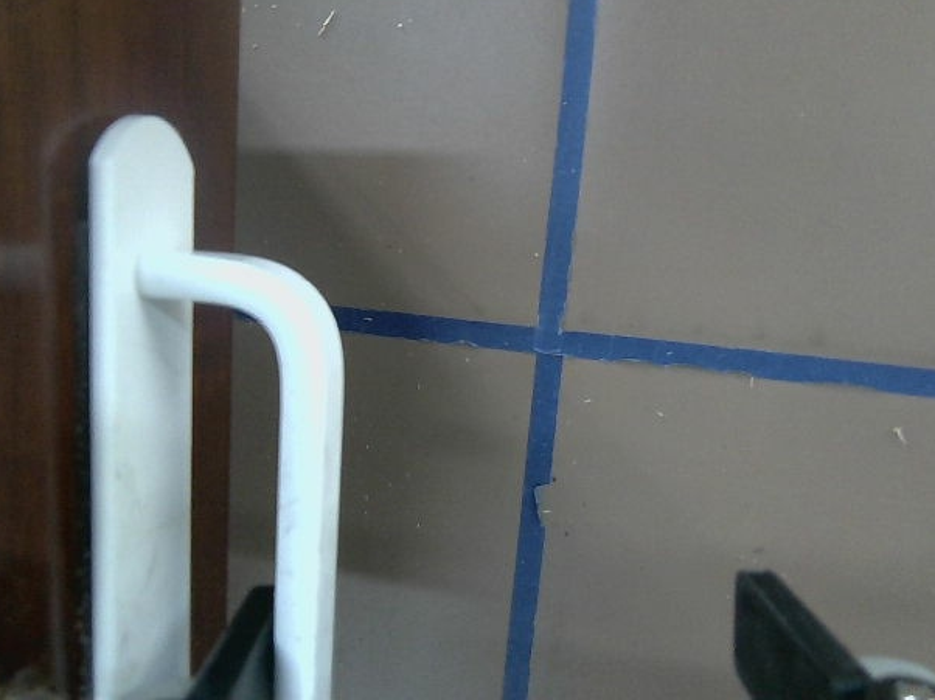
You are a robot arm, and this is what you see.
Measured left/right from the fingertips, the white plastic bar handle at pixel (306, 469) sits 3.7 centimeters left.
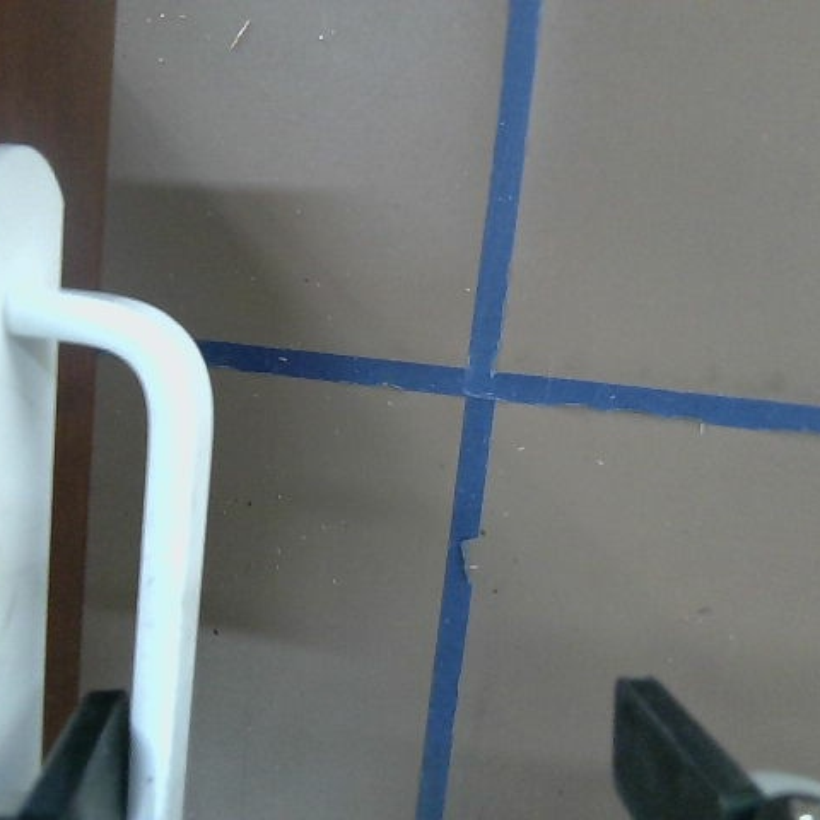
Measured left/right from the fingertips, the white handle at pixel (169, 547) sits 3.4 centimeters left.
